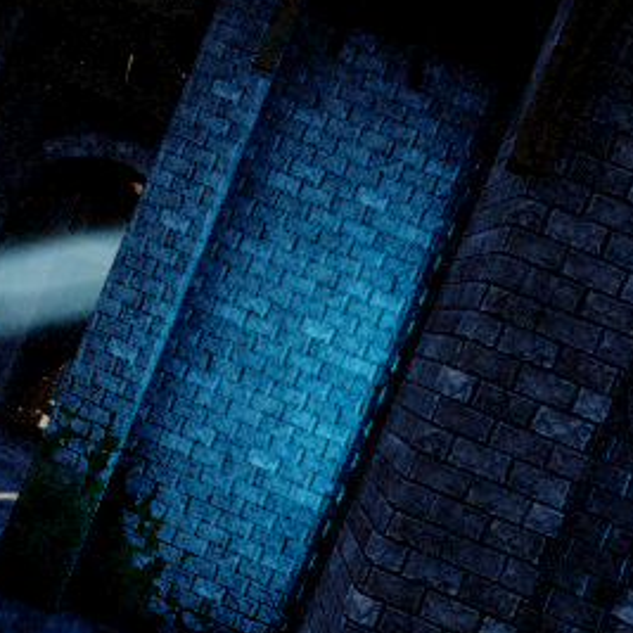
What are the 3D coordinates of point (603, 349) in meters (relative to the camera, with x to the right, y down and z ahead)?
(1.73, 0.21, 5.09)

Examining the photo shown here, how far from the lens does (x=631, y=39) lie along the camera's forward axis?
16.7 ft

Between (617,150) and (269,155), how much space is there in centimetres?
410

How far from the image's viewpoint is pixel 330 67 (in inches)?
331

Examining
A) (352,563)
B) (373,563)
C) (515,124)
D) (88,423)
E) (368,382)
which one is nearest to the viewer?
(373,563)

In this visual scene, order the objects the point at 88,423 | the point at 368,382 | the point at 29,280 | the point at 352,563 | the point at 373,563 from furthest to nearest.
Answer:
the point at 29,280
the point at 368,382
the point at 88,423
the point at 352,563
the point at 373,563

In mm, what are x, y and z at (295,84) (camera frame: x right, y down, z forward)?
(-290, -2546, 8361)

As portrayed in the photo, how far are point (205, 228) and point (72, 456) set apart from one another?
9.26 ft

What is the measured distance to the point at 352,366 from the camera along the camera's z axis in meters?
8.46

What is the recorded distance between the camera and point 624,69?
201 inches

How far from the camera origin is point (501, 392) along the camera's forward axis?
502cm

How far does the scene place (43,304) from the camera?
2482 centimetres

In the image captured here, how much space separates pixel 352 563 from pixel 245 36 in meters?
5.48

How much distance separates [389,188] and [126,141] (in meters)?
9.85

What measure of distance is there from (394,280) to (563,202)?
353 centimetres

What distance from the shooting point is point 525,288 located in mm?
5035

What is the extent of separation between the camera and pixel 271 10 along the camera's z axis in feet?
26.3

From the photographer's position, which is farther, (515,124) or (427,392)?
(515,124)

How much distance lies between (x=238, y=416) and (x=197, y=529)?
4.38ft

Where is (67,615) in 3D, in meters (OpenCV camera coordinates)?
(-2.78, 3.30, 8.06)

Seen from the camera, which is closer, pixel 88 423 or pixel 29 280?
pixel 88 423

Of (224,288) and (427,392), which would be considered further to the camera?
(224,288)

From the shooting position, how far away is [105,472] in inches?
310
